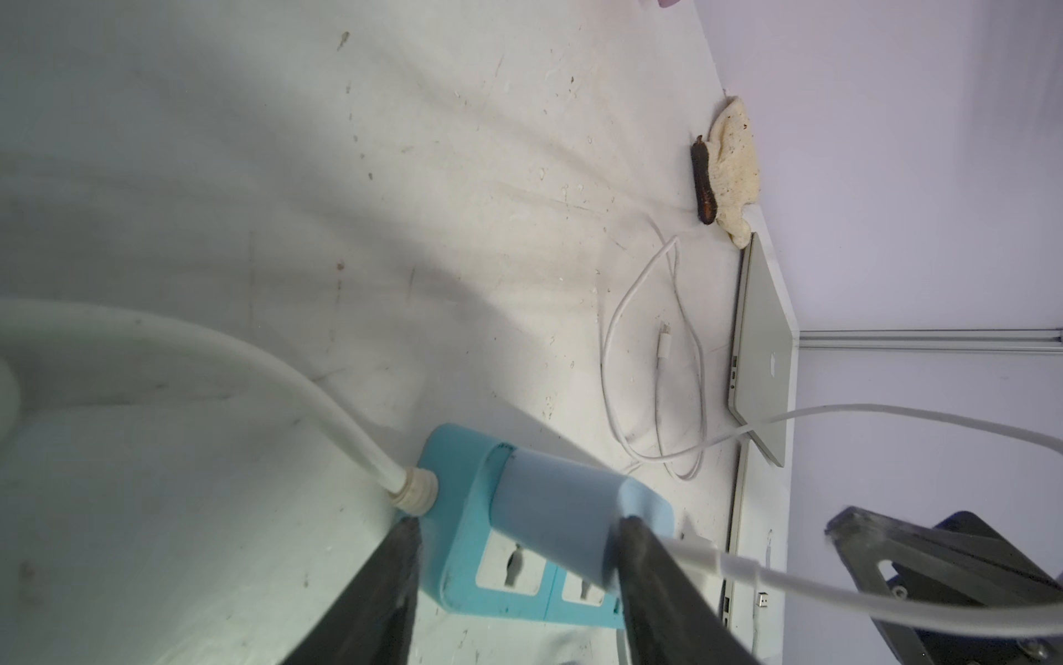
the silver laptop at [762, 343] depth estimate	49.3 cm
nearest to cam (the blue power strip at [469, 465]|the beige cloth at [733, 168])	The blue power strip
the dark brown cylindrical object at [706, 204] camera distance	34.4 cm
